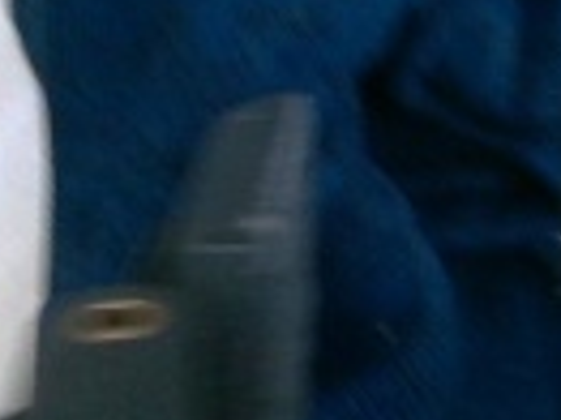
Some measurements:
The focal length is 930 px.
- far object point (x=464, y=32) vs point (x=96, y=366): Point (x=464, y=32).
- point (x=468, y=400) depth: 21.5 cm.
- point (x=122, y=27) range from camera: 20.2 cm.
- depth at point (x=460, y=216): 22.3 cm.
